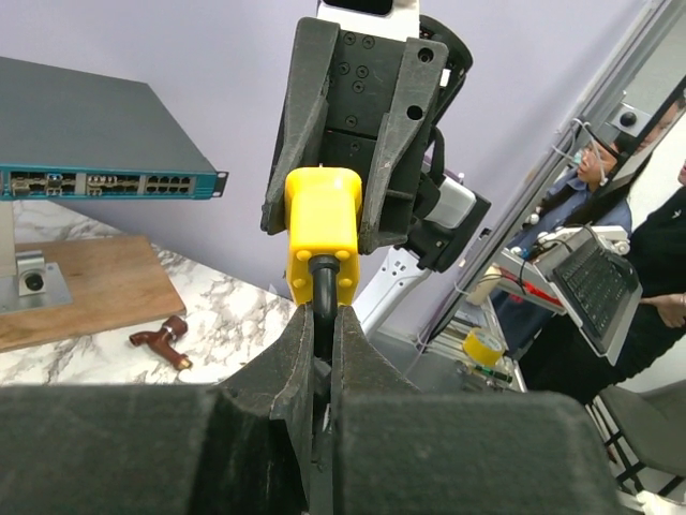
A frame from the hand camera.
How much farther the wooden board near (97, 284) is than the black shackle near (323, 281) from the camera: 0.589 m.
The z-distance from the camera to pixel (63, 194) is 0.470 m.
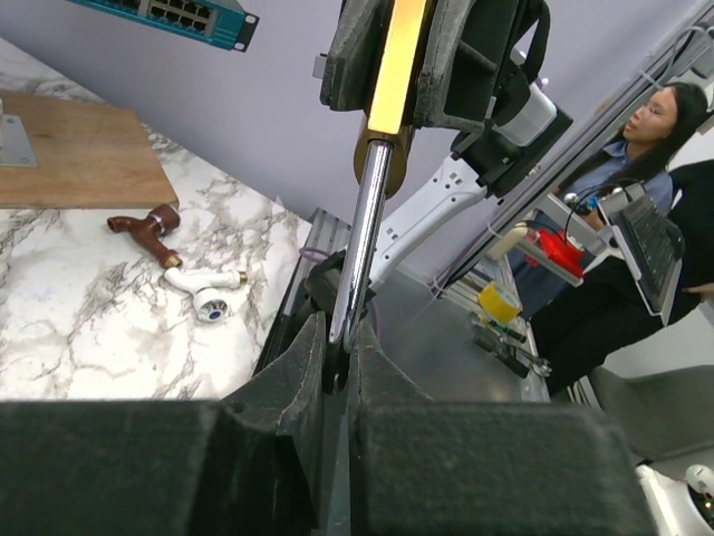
How much farther pixel (523, 69) is than the shiny silver shackle near (364, 247) from the camera: 0.189 m.
The z-distance from the camera to pixel (231, 58) is 0.709 m.
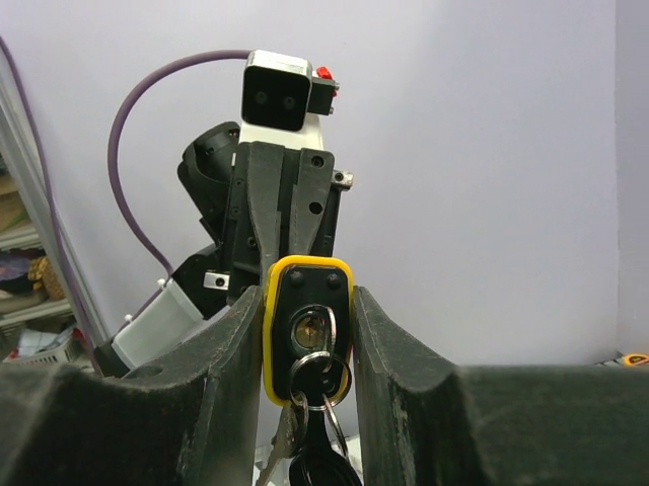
How much farther pixel (85, 162) is than pixel (197, 195) from the camera: 0.291 m.
The z-distance from the camera to pixel (615, 205) is 0.810 m.
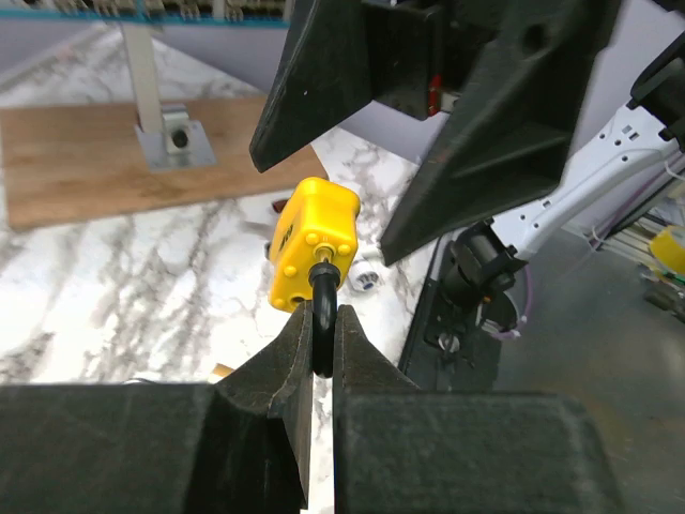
How much farther pixel (341, 39) is than the yellow padlock near (313, 244) from the camera: 0.042 m.
The z-distance from the camera to pixel (316, 250) is 0.152 m.
